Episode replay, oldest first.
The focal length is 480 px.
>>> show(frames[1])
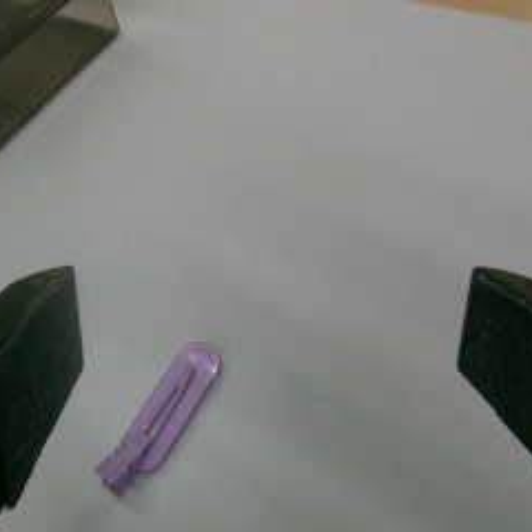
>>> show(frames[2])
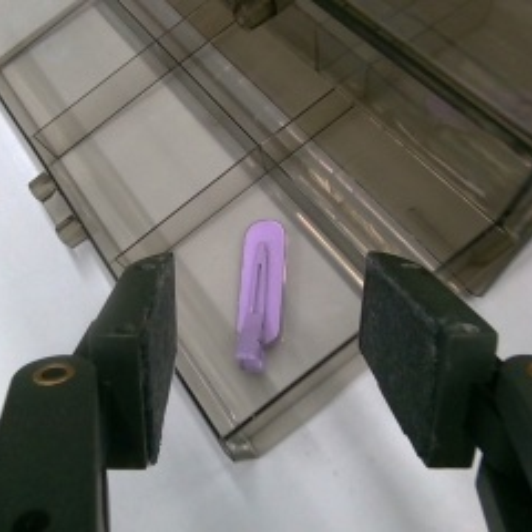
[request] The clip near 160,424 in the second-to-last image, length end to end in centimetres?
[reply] 5.4
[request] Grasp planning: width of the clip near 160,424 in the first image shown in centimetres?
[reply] 1.4
